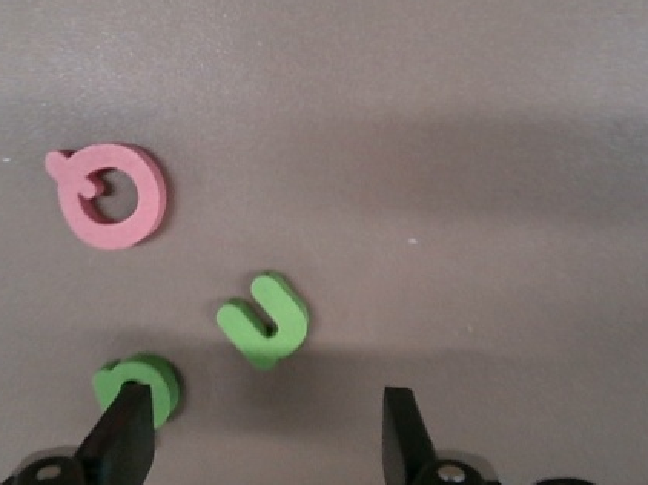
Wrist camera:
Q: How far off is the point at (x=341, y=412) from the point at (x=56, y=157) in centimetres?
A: 12.1
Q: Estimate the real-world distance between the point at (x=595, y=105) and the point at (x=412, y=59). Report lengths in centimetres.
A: 5.4
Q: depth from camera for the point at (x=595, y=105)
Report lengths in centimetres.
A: 17.3
